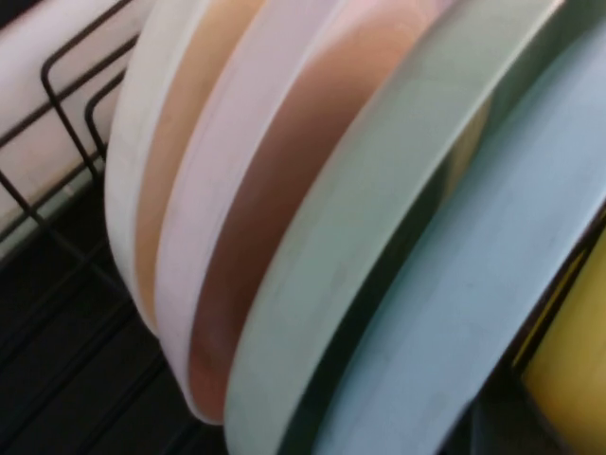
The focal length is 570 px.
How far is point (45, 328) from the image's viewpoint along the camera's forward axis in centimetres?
30.1

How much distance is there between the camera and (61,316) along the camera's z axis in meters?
0.304

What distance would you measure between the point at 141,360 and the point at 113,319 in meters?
0.028

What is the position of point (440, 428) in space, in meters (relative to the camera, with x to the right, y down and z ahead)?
(0.022, 0.031, 0.092)

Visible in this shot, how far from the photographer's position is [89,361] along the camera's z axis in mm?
294

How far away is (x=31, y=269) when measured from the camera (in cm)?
31.3

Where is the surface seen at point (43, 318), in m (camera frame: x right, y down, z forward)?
(-0.136, 0.044, 0.302)

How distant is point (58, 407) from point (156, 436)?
0.051m

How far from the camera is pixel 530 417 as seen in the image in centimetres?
8.3

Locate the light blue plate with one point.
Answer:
[473,322]

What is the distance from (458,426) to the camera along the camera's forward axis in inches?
3.60

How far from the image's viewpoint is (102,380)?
0.288m

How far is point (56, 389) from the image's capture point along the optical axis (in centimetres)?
28.6

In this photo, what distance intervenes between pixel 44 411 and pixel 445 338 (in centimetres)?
24.9

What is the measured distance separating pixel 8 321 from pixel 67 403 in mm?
56

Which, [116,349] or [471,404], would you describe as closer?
[471,404]
